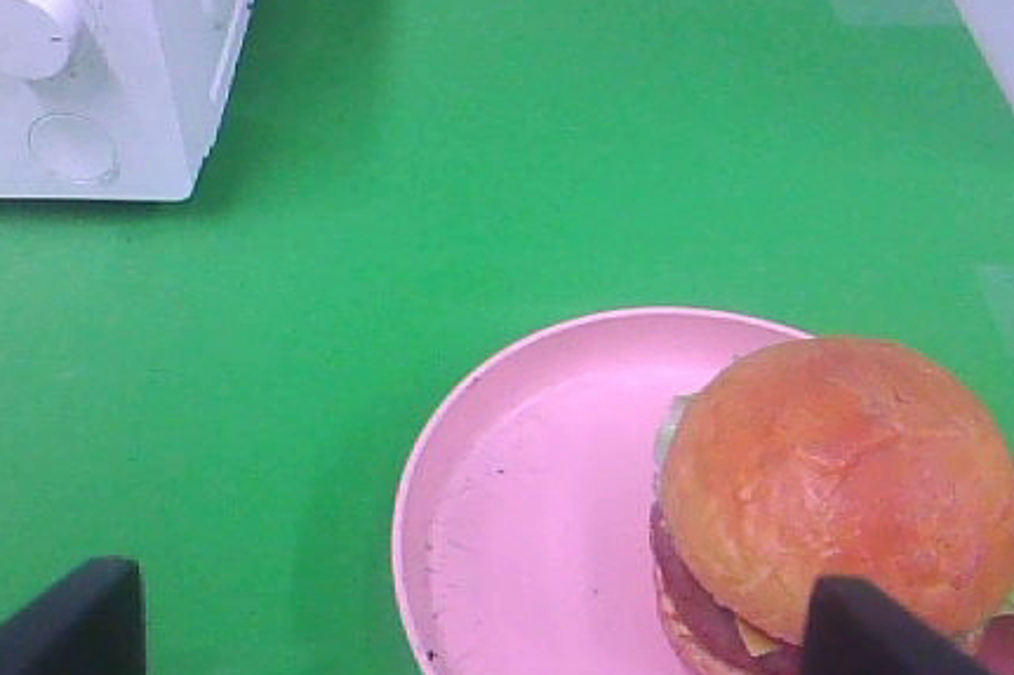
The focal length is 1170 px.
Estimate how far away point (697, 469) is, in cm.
34.0
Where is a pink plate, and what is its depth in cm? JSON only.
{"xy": [532, 572], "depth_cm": 40.7}
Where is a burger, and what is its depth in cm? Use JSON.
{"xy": [841, 506], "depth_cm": 31.6}
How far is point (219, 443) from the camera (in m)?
0.448
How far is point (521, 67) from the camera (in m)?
0.618
